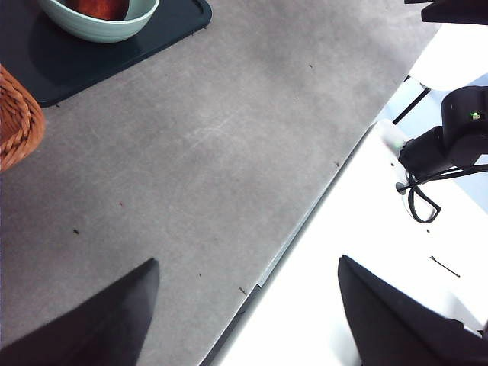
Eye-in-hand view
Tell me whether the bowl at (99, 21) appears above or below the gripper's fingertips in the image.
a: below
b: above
b
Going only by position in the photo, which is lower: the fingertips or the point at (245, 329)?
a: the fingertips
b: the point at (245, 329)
b
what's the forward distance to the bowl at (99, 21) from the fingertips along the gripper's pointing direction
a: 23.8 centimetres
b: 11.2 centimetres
a
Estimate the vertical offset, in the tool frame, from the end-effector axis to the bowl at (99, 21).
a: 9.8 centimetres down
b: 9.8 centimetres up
b
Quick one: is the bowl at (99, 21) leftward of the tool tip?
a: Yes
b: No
a
